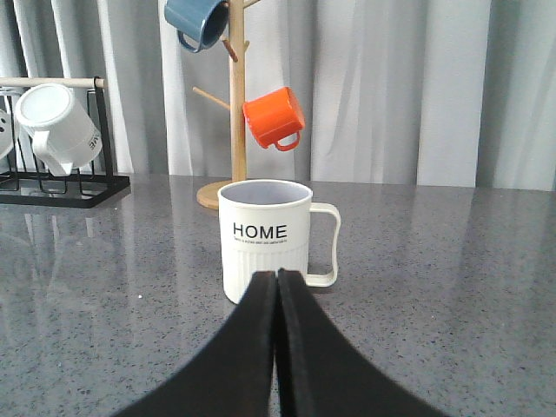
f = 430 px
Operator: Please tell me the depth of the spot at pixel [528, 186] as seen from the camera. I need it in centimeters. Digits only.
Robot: 72.2
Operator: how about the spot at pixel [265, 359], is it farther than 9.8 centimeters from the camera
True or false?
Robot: False
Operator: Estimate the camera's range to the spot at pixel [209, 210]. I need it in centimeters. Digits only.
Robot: 61.4
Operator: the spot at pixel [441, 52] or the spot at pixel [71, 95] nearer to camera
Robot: spot at pixel [71, 95]
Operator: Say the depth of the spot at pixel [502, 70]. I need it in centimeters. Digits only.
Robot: 67.8
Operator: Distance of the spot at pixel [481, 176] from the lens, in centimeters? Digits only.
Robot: 74.2
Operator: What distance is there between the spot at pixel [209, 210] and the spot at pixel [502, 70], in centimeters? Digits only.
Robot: 50.5
